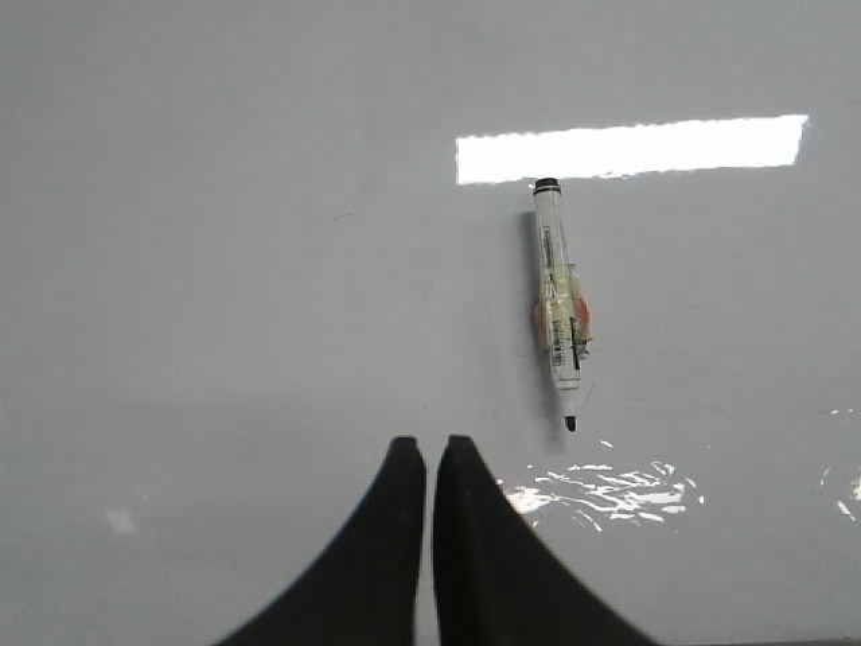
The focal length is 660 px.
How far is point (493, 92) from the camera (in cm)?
40.7
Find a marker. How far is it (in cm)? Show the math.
Location: (560, 310)
Opposite edges: (533, 192), (578, 388)
Size in the image = √((578 - 533)² + (388 - 192)²) = 201 px
Actual size ≈ 11.2 cm
Depth = focal length · actual size / size in the image = 660 · 11.2 / 201 = 36.8 cm
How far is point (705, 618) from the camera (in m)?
0.341
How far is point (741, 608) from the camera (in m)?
0.342
